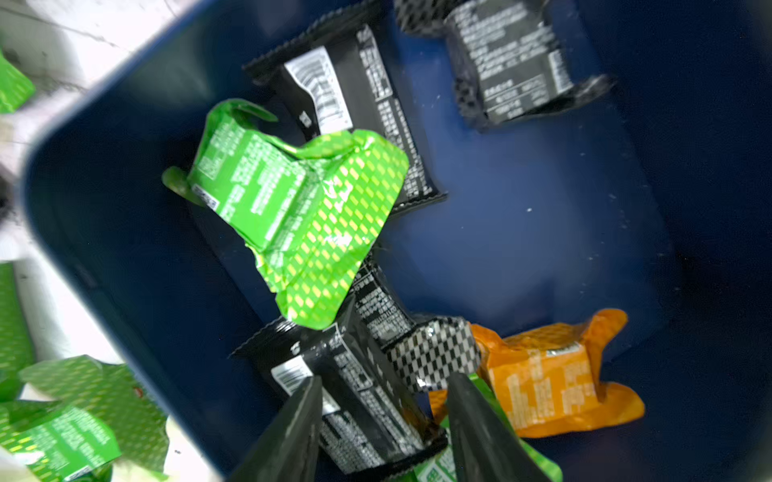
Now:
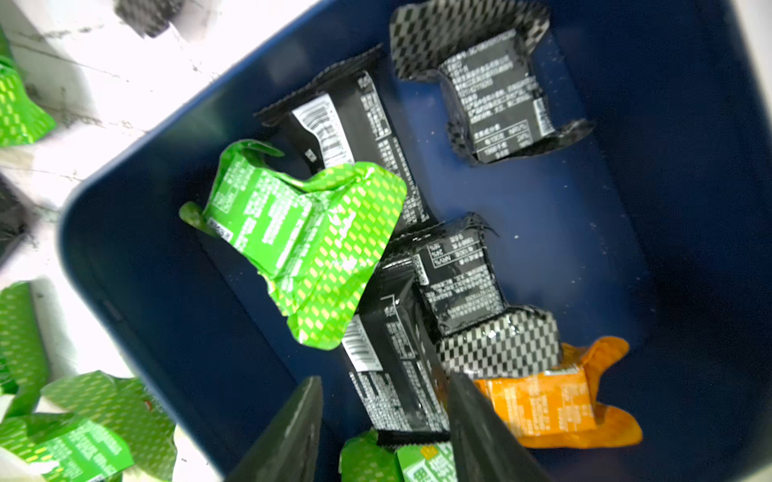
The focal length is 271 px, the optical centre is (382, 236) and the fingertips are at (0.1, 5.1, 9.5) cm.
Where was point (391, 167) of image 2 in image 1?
[392, 132]
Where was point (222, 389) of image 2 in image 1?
[213, 371]
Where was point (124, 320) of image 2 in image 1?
[101, 289]
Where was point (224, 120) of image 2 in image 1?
[207, 70]
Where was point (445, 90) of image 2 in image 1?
[452, 46]
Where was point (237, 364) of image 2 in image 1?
[229, 346]
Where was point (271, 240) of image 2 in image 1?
[260, 210]
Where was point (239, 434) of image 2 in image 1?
[233, 421]
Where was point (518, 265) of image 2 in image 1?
[529, 242]
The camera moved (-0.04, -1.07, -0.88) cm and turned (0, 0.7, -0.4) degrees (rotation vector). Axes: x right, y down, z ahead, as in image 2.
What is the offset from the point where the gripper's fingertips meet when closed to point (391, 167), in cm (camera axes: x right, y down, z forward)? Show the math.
Match in image 1: (392, 132)
Lens distortion: small
With the camera's turn undone = (392, 132) rotated by (0, -0.7, 0.4) degrees = (389, 132)
Parallax in y = 132 − 167 = -35 px
Pixels from centre = 132 − 236 = -104 px
Depth = (focal length × move down − pixels from centre × move ahead) / parallax = (271 × (-1.07) − (-104) × (-0.88)) / (-35) = (-289.97 − 91.52) / (-35) = -381.49 / (-35) = 10.9 cm
Right of the camera ≈ 0.4 cm
Down from the camera ≈ -2.6 cm
From the fingertips = (right, down, depth) − fingertips = (0.4, -2.6, 10.9) − (0.1, 5.1, 9.5) = (0.3, -7.7, 1.4) cm
Between the fingers? no
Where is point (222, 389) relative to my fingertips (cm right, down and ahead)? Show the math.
Match in image 1: (213, 371)
Lens distortion: small, but non-square pixels can throw off triangulation
Depth by eye ≈ 10.0 cm
Right of the camera ≈ -5.9 cm
Down from the camera ≈ 5.3 cm
From the fingertips = (right, down, depth) − fingertips = (-5.9, 5.3, 10.0) − (0.1, 5.1, 9.5) = (-6.0, 0.2, 0.5) cm
Between the fingers? no
